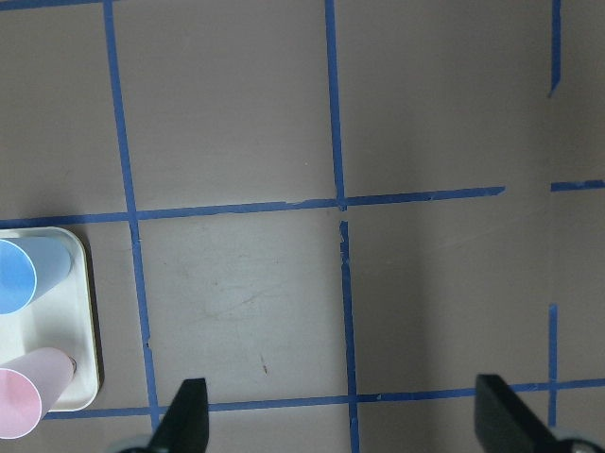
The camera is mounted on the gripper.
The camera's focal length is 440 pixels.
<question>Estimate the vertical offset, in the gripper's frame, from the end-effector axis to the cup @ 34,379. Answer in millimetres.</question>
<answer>down 129</answer>
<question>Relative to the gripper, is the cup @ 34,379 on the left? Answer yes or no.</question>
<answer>yes</answer>
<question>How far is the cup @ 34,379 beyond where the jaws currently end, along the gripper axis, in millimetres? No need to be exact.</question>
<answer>271</answer>
